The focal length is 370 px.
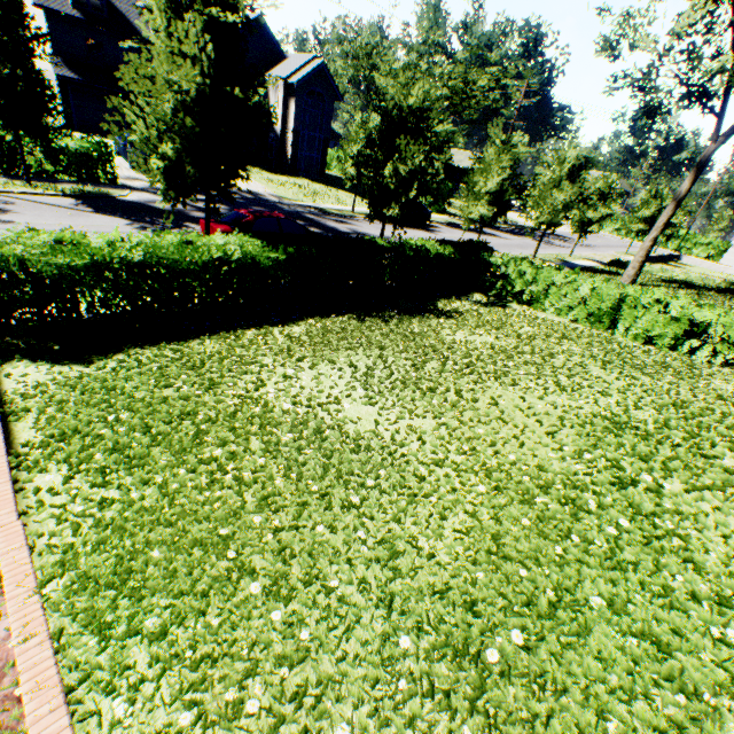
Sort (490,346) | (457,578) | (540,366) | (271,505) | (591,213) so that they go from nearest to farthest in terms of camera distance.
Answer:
(457,578)
(271,505)
(540,366)
(490,346)
(591,213)

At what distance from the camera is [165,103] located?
8055mm

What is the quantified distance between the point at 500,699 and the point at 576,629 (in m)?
0.75

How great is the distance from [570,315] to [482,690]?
40.7 feet

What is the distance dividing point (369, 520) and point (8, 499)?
3.58 m

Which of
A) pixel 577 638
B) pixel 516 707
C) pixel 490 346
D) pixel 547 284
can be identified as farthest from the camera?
pixel 547 284

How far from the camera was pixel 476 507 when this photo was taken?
4145 millimetres

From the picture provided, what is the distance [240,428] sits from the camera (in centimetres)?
504

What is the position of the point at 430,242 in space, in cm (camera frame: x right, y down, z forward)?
(233, -456, 1345)

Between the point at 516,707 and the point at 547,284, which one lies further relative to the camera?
the point at 547,284

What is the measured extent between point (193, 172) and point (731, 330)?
14305 millimetres

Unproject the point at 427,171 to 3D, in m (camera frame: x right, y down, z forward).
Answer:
(2.19, -7.10, 13.32)

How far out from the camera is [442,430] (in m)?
5.58

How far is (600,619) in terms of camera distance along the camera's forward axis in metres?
2.75

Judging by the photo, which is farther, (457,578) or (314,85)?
(314,85)

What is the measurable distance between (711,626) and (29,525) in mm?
5932

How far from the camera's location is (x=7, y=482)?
12.4 ft

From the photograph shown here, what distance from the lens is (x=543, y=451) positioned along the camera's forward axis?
5.13 metres

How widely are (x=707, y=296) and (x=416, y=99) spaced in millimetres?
20039

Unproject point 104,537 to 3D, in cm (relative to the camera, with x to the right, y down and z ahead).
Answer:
(-239, 156, 335)

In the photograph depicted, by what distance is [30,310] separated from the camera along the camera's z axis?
6270 millimetres

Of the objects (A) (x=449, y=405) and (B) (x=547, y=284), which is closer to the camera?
(A) (x=449, y=405)

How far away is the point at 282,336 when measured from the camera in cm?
823
